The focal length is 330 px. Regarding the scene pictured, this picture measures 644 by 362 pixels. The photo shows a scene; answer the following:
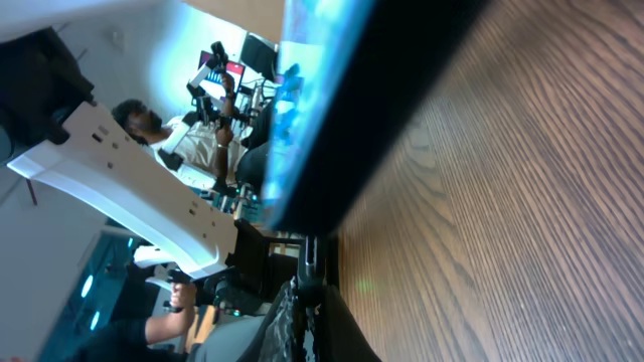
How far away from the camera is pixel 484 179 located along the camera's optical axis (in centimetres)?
24.0

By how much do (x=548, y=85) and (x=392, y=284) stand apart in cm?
20.4

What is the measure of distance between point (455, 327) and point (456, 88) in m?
0.201

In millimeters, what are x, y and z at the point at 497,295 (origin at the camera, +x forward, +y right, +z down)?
(205, 113, 74)

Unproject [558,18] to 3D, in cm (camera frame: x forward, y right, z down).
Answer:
(21.7, 16.1, -10.8)

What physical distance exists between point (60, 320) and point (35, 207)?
3.320 ft

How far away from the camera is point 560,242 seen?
0.585 feet

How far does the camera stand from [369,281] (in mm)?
347

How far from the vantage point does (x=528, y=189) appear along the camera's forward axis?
0.204 m

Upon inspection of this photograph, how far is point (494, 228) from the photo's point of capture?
220 millimetres

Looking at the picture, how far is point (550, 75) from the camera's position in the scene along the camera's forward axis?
0.693 ft

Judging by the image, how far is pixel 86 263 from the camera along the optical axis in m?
3.003

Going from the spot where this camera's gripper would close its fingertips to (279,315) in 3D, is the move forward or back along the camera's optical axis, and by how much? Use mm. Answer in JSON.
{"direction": "back", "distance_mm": 25}

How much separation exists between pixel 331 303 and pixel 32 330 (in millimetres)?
3683

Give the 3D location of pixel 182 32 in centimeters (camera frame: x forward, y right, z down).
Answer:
(279.0, -117.2, -125.9)

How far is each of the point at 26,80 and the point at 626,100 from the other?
367mm

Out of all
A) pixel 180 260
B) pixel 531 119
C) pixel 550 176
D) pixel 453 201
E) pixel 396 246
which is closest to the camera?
pixel 550 176

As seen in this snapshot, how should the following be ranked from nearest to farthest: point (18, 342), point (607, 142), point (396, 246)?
point (607, 142) < point (396, 246) < point (18, 342)

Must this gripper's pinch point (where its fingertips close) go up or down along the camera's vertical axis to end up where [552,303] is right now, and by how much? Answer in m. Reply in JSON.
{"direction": "down", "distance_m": 0.032}

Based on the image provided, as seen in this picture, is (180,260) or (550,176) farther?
(180,260)

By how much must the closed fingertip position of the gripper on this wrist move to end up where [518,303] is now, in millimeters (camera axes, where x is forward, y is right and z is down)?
(97, 119, 39)

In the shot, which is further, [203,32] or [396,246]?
[203,32]

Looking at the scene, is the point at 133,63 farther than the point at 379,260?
Yes

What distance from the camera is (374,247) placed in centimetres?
35.6

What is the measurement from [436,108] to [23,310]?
3.619 m

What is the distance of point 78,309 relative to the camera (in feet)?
9.341

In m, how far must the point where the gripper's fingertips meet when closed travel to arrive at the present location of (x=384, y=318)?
0.241
